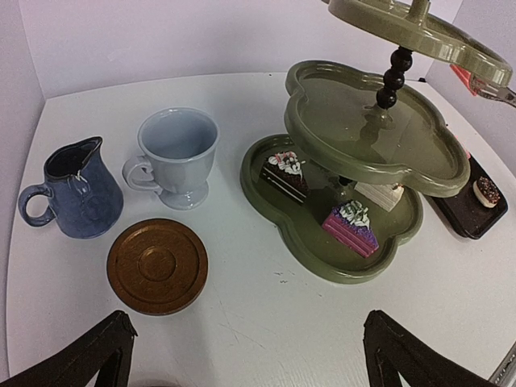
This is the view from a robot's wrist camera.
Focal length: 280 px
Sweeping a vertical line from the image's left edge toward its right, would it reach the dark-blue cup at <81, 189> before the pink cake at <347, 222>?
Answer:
yes
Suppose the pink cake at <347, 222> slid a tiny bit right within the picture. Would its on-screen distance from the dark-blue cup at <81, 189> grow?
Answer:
yes
